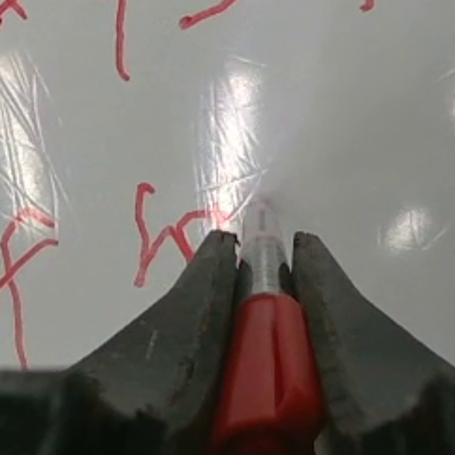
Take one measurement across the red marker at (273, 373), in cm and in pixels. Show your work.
Real size ≈ 1.1 cm
Edges: (226, 369), (316, 377)
Size in the image = sqrt((316 - 226)^2 + (377 - 369)^2) = 90 px
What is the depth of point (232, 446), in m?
0.08
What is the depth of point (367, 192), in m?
0.24
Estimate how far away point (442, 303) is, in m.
0.25
